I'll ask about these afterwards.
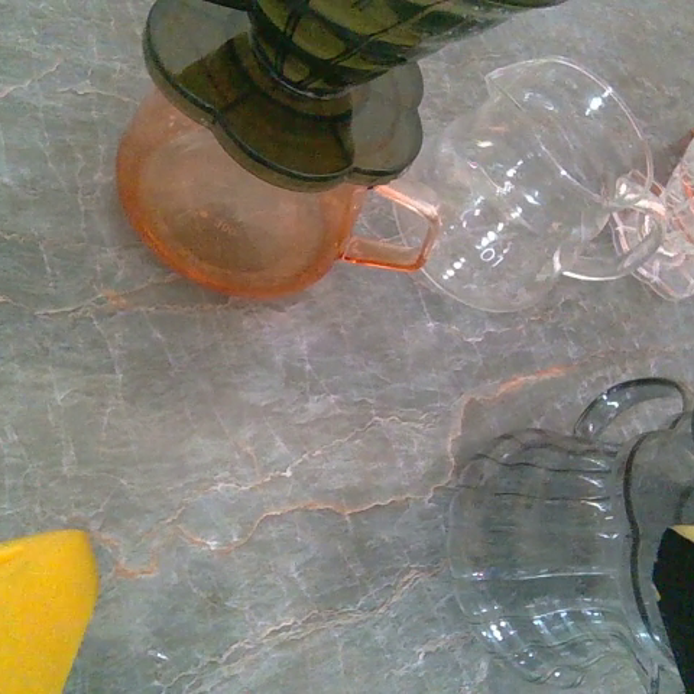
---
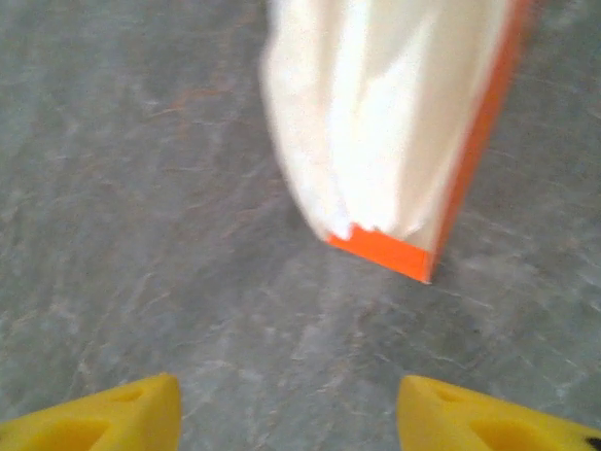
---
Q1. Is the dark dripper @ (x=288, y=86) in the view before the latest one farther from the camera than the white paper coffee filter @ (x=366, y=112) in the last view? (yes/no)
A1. yes

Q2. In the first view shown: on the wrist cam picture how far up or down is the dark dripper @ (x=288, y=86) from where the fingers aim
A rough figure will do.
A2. up: 0.07 m

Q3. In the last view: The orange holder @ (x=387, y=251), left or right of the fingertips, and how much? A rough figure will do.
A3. right: 0.05 m

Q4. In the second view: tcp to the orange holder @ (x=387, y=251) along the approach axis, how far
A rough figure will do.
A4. around 0.10 m

